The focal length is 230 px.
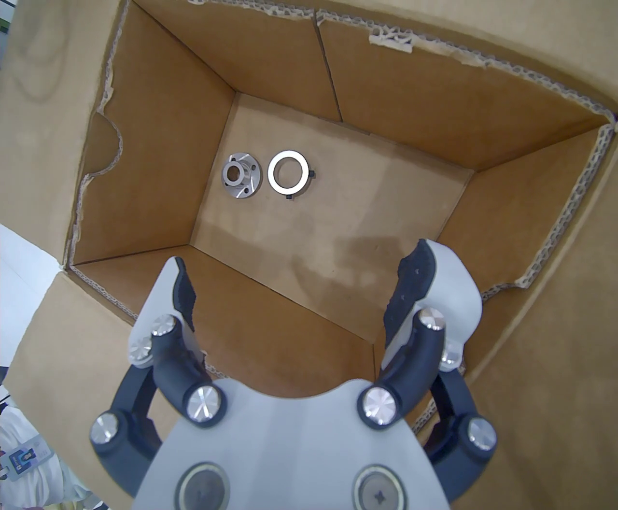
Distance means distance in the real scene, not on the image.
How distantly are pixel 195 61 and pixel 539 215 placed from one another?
300 millimetres

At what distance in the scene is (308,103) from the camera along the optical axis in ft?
0.761

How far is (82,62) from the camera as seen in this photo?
15.7 centimetres

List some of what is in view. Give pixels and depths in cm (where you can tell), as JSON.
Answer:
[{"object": "flat ring", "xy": [287, 172]}, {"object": "flanged hub", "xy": [241, 174], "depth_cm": 27.5}]

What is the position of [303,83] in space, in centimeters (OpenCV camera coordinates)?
(0.3, -14.0, 19.2)

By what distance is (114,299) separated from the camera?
0.613 ft

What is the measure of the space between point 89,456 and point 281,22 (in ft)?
1.047

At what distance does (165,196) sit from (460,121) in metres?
0.292

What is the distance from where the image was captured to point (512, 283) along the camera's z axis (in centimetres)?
11.2

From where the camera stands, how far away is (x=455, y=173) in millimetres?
228

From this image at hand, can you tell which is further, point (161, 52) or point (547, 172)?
point (161, 52)

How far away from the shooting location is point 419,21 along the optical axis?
0.305 ft

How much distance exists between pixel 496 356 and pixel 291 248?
22.0cm

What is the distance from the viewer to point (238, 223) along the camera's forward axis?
1.016 feet

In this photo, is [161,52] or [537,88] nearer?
[537,88]

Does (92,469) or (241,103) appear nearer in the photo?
(92,469)

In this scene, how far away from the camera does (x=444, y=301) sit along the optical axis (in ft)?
0.257

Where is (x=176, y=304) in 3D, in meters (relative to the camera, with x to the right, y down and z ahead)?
(-0.049, 0.022, 0.090)
